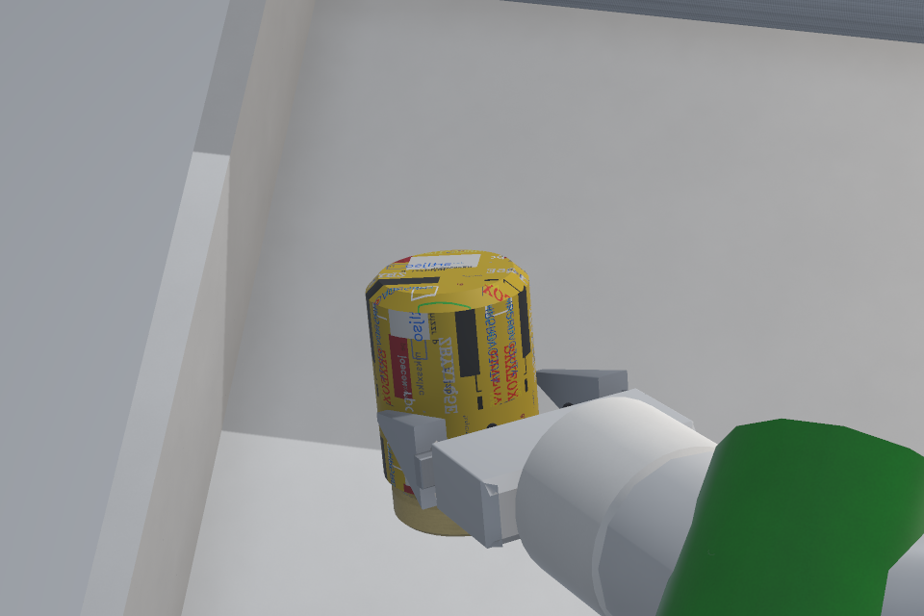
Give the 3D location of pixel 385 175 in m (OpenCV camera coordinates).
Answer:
(-0.046, -0.079, 1.170)

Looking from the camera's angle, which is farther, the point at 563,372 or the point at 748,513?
the point at 563,372

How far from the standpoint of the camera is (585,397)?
31.45 inches

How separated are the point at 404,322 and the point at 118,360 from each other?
56.33 inches

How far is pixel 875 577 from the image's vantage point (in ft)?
1.892

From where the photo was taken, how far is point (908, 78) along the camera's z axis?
3.920 ft

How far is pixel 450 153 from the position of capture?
117.6cm

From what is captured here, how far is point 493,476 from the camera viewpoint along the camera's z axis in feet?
2.336

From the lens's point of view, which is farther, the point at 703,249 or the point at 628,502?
the point at 703,249

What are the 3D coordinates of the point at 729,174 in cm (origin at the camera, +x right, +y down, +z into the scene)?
(16.0, -8.0, 116.5)

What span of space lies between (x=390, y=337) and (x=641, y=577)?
19.7 centimetres

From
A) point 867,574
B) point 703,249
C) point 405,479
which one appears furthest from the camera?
point 703,249

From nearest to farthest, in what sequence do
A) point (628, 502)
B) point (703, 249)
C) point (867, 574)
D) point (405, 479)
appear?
1. point (867, 574)
2. point (628, 502)
3. point (405, 479)
4. point (703, 249)

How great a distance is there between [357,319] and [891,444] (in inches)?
22.20

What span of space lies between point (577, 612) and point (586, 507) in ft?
1.257

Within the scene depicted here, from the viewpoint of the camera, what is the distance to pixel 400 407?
2.643 ft

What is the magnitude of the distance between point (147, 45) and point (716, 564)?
1.880 metres

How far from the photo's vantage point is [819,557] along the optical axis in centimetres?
57.9

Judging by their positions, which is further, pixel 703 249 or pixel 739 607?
pixel 703 249

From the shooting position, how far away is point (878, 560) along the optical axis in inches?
22.79

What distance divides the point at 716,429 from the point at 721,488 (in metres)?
0.478

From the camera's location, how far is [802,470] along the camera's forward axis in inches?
23.47

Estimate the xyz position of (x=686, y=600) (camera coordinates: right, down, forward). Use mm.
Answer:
(69, 89, 595)
